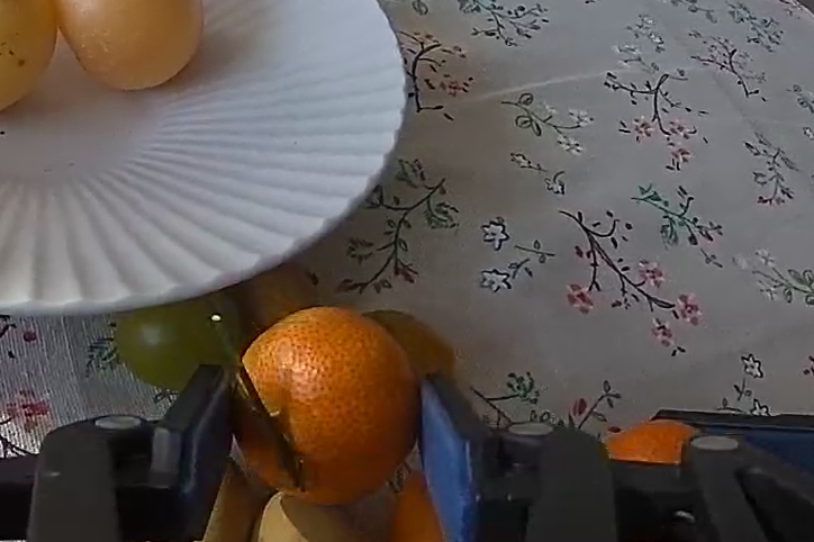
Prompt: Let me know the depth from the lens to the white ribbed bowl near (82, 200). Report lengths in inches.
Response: About 6.7 in

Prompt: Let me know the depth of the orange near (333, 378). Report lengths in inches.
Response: About 4.6 in

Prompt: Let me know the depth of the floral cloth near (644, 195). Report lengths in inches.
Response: About 9.2 in

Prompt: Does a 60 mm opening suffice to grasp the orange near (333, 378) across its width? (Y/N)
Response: Y

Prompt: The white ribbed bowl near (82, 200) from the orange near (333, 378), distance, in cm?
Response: About 7.8 cm

